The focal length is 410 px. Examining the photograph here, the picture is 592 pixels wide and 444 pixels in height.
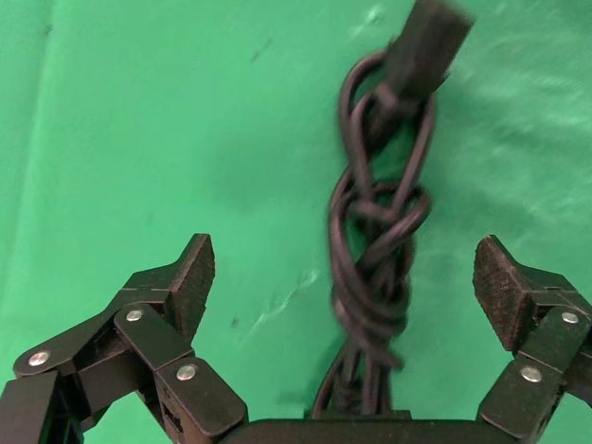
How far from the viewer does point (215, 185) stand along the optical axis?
0.201 meters

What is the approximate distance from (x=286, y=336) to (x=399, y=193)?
0.098 m

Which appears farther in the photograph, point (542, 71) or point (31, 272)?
point (31, 272)

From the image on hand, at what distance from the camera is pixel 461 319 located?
0.194 meters

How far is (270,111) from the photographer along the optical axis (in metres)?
0.188

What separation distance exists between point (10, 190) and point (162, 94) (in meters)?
0.100

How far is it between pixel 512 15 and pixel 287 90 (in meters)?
0.097

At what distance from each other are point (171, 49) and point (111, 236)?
0.323 feet

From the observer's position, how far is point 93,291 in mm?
229

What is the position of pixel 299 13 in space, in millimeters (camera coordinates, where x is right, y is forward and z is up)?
(2, 176, 89)

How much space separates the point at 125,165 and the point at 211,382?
15.1 centimetres

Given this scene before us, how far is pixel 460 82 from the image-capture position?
0.169m

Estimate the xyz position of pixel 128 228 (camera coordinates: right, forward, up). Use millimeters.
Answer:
(-85, 215, -3)

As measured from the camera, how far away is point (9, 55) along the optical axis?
20.5cm

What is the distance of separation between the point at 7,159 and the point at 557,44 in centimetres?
26.2

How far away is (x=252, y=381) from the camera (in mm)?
225

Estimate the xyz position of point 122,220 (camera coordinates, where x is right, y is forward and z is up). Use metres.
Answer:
(-0.088, 0.215, 0.001)

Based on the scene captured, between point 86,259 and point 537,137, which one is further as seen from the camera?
point 86,259

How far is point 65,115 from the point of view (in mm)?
206

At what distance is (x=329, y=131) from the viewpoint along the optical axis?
18.5cm

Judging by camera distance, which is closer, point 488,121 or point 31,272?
point 488,121
